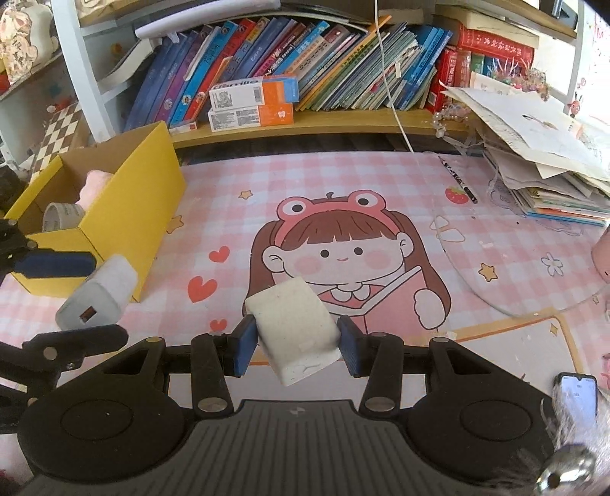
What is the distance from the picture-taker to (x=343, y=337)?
0.416 feet

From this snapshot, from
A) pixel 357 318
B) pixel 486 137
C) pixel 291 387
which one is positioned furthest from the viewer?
pixel 486 137

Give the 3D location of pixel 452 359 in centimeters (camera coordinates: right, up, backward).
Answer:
(5.1, -3.4, -7.7)

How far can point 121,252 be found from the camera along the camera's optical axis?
0.254m

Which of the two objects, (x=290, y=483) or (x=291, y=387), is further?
(x=291, y=387)

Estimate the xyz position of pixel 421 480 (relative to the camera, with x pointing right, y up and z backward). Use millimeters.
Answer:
(21, -38, -33)

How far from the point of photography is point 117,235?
0.811 feet

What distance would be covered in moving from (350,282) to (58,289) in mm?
363

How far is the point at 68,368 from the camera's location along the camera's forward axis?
9.4 cm

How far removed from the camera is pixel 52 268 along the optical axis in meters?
0.128

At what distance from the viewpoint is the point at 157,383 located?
6.6cm

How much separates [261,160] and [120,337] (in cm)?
38.4

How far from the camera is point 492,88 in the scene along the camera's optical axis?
0.380 meters

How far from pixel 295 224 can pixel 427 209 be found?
17.7 centimetres

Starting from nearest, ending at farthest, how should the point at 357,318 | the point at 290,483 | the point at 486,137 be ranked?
the point at 290,483, the point at 357,318, the point at 486,137

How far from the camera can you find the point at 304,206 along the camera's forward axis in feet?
1.192

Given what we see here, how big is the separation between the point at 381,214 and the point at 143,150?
1.001 ft

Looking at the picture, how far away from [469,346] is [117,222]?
14.41 inches

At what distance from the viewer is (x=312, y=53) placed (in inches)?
15.84

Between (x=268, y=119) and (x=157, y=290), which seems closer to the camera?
(x=157, y=290)

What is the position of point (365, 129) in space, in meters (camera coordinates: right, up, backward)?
(0.120, 0.213, -0.445)

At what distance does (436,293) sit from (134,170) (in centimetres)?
35.2
